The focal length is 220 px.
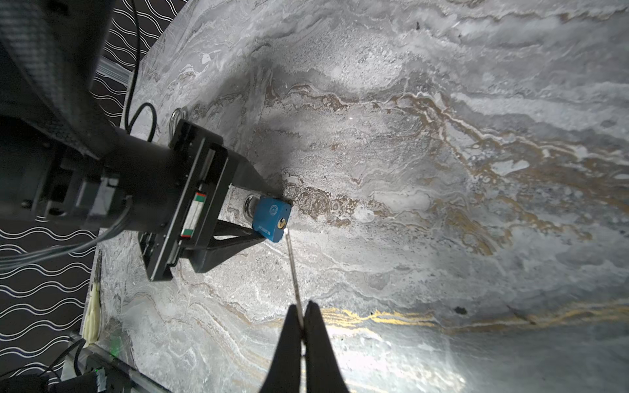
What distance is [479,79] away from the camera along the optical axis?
0.15 m

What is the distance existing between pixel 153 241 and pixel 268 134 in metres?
0.16

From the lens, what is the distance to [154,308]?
0.34 meters

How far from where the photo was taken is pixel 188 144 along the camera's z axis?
0.521 feet

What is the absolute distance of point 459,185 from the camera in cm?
14.2

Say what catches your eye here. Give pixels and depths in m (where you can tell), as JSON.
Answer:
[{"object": "thin key", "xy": [294, 275]}, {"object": "blue padlock", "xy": [272, 218], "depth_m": 0.211}]

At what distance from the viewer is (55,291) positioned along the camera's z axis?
1.816 ft

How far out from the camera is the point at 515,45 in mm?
139

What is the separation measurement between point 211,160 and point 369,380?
0.582 feet

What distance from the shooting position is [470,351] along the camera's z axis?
0.407ft

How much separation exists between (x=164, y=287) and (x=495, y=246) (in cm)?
40.0

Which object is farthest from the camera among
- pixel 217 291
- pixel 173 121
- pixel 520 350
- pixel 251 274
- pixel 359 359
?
pixel 173 121

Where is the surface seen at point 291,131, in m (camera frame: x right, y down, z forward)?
(-0.013, -0.061, 0.240)

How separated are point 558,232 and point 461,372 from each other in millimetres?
88

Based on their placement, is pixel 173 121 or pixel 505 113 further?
pixel 173 121

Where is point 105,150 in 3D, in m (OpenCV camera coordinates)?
(-0.105, -0.020, 0.117)

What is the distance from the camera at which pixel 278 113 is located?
0.26 m

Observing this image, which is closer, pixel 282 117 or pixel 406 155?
pixel 406 155
